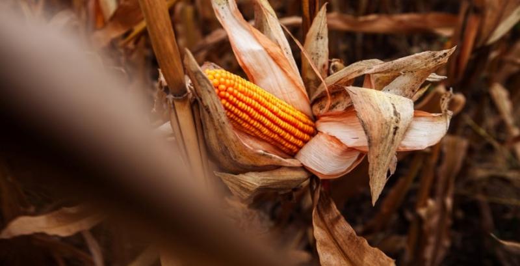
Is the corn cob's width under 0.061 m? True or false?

True

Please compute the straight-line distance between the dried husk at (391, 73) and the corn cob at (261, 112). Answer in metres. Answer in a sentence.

My estimate is 0.146 m.

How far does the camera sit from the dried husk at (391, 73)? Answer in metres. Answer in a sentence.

I'd estimate 0.764 m.

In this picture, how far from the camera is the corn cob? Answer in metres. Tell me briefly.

Estimated at 0.732 m.

